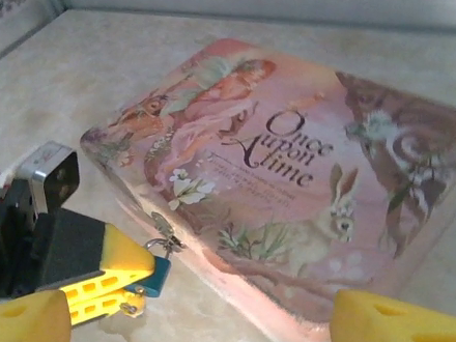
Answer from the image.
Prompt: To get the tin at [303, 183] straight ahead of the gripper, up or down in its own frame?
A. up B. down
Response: B. down

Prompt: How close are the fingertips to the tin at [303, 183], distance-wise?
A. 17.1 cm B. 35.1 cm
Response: A. 17.1 cm

